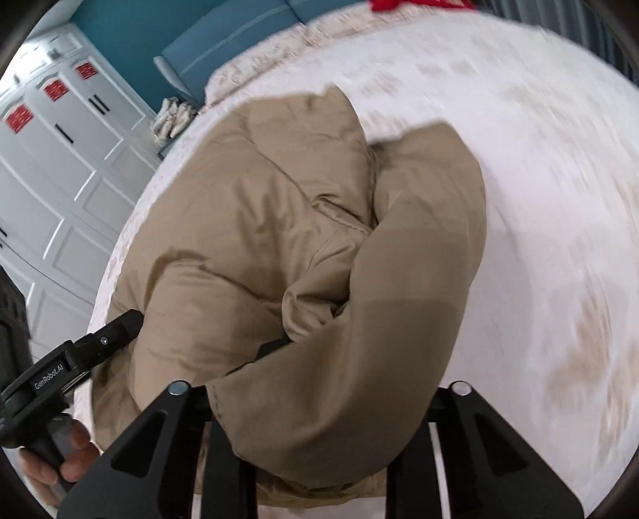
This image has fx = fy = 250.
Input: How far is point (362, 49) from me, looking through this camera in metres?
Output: Approximately 0.536 meters.
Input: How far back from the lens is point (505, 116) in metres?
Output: Approximately 0.181 meters.
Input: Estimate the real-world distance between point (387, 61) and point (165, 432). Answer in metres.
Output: Approximately 0.624 meters.
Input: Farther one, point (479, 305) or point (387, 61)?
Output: Point (387, 61).
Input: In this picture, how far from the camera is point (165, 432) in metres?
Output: Approximately 0.044 meters.
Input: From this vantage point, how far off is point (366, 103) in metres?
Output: Approximately 0.310 meters.
